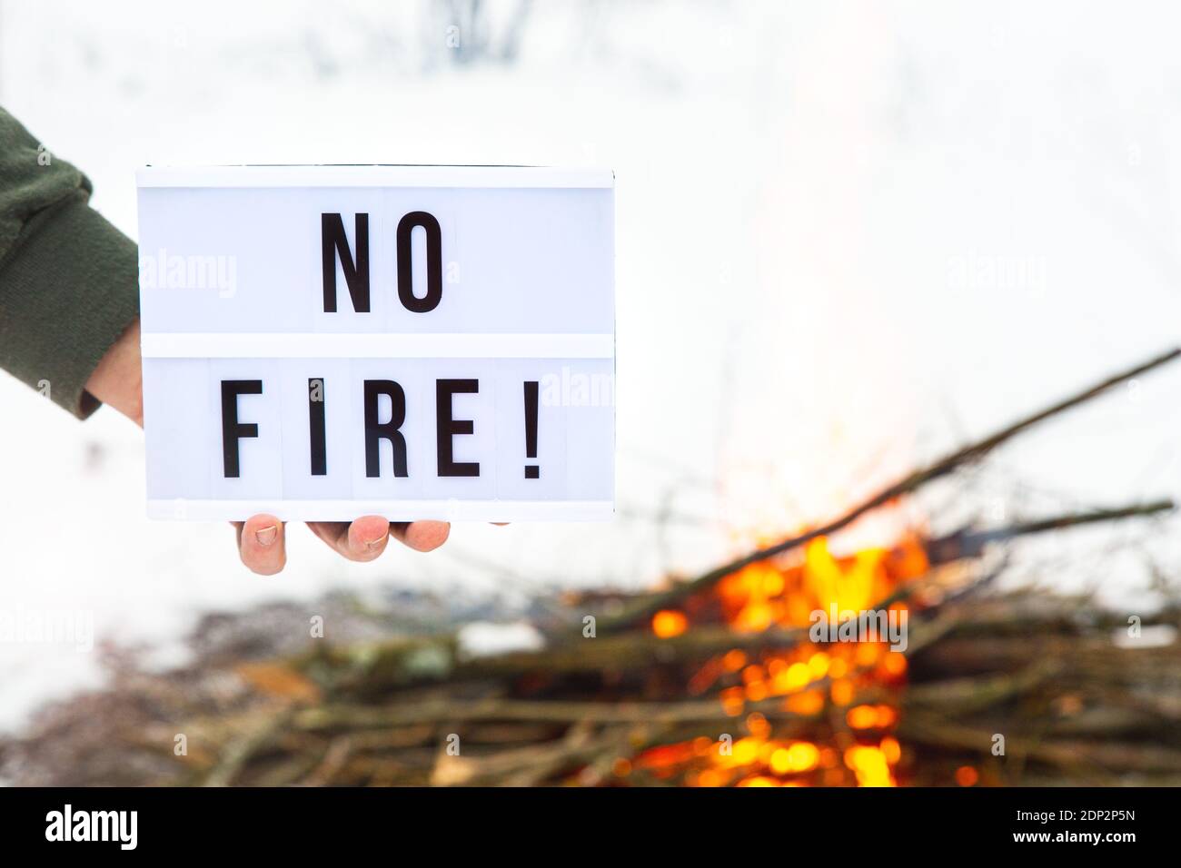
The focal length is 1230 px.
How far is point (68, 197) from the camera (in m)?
0.565
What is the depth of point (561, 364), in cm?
54.2
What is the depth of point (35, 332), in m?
0.558
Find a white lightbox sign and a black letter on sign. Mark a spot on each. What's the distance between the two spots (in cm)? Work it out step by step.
White lightbox sign: pixel (379, 342), depth ~ 54.1 cm
Black letter on sign: pixel (452, 427), depth ~ 54.6 cm
Gap in the image plane ~ 4.9 cm
Depth gap = 54.6 - 54.1 = 0.5 cm
Straight-line distance = sqrt(gap in the image plane**2 + depth gap**2) = sqrt(4.9**2 + 0.5**2) = 4.9 cm
